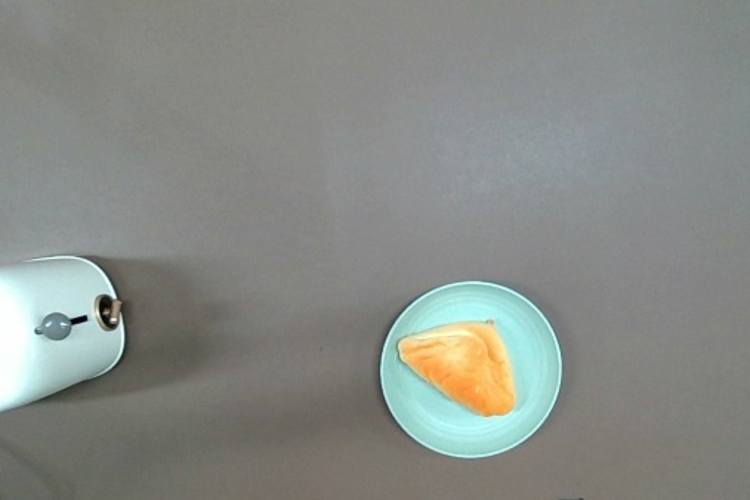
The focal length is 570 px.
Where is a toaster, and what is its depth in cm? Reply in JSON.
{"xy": [17, 367], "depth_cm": 48.2}
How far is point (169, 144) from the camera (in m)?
0.614
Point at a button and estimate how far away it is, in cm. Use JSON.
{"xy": [55, 326], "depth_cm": 49.3}
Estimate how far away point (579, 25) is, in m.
0.605
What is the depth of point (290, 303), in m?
0.639
